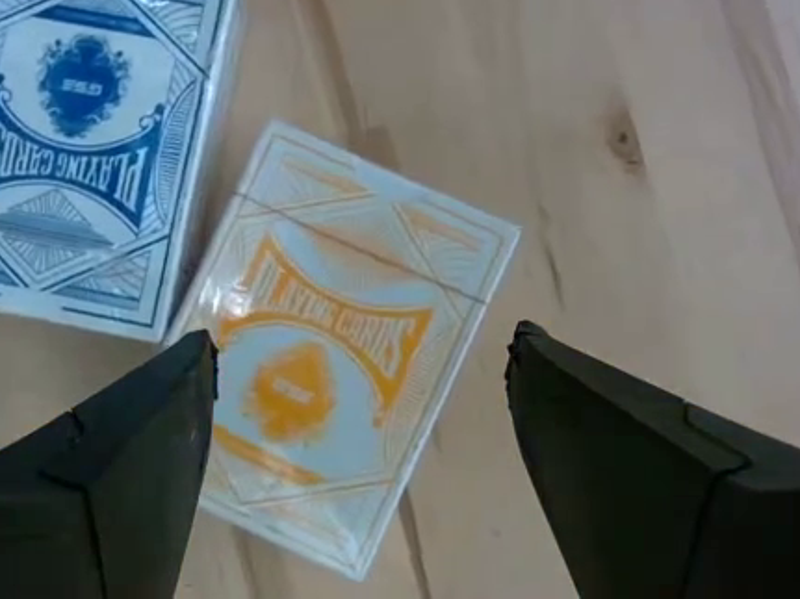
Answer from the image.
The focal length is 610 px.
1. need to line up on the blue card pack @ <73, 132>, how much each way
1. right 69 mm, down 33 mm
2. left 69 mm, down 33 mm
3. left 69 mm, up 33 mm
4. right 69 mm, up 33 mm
3
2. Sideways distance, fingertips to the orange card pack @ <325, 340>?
left 8 mm
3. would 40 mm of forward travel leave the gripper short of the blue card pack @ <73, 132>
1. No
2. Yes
2
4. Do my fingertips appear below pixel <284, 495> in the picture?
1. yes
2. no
2
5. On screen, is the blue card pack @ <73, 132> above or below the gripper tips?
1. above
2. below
1
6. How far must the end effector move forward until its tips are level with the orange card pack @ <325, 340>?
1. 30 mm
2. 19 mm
1
